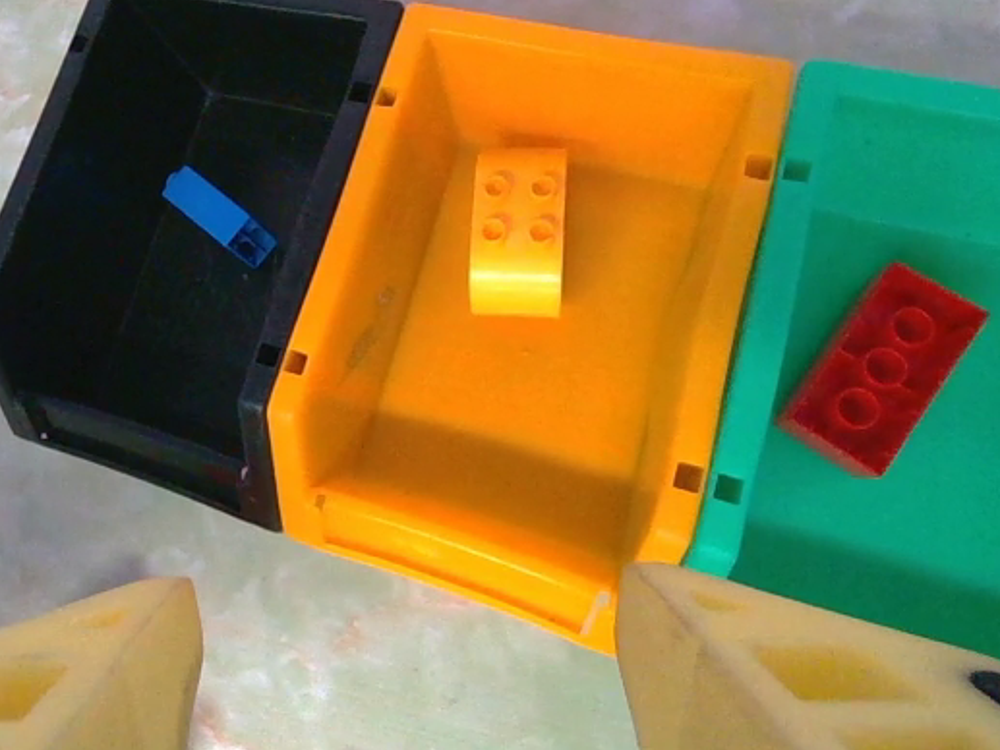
Between saying the black bin at (58, 213) is on the photo's right and saying it is on the photo's left, which is accurate, the second or the first?
The second.

Is the arm more likely to bump nearby things while moving the yellow brick at (517, 229) than while moving the black bin at (58, 213)?
No.

To describe the yellow brick at (517, 229) compared to the black bin at (58, 213) in real life, which word is accurate, bigger or smaller?
Smaller.

If you slide a sheet of paper down over the printed photo from its top edge, which of the yellow brick at (517, 229) or the red brick at (882, 366) gets hidden first?
The yellow brick.

If a curtain were drawn across the photo starting from the right edge, would the black bin at (58, 213) be hidden before the centre is?
No.

Which side edge of the image is the green bin at (873, 542) not close to, left or right?
Left.

